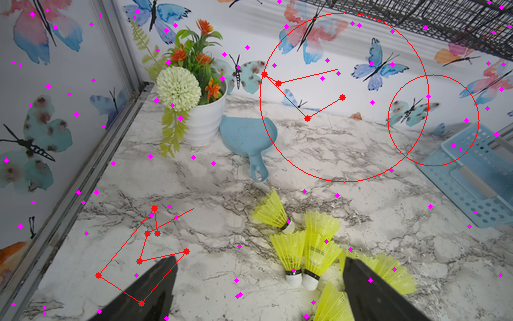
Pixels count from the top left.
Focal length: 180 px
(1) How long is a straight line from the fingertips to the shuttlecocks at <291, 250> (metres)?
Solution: About 0.214 m
